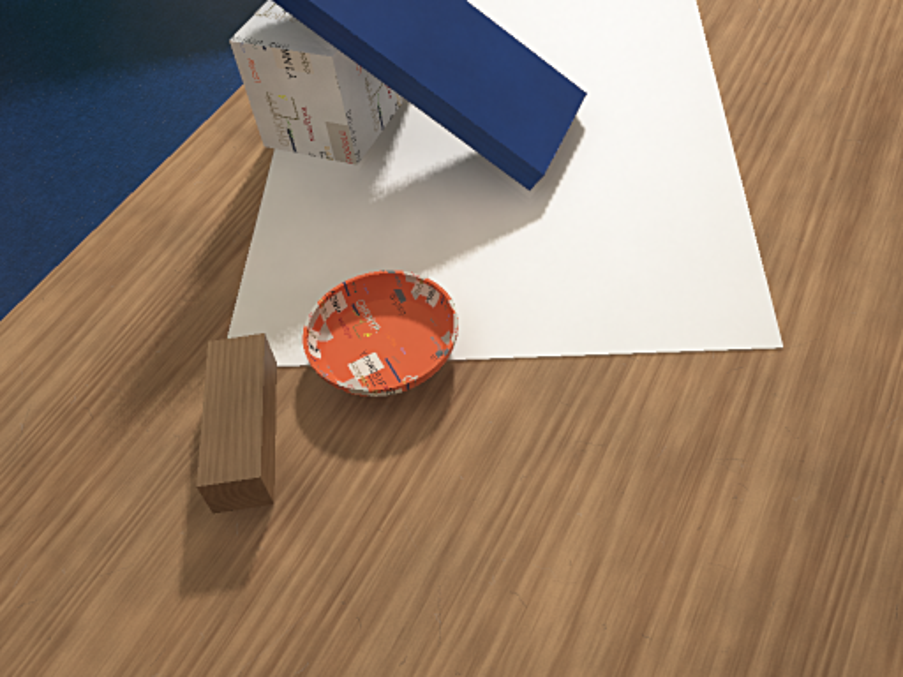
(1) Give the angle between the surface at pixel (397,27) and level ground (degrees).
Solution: 35°
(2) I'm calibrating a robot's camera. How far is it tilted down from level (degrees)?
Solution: 50°
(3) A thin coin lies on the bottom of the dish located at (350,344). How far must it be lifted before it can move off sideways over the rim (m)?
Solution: 0.013 m
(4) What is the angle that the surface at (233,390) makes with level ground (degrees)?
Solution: 0°
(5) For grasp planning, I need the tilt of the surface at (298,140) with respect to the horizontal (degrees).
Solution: 90°
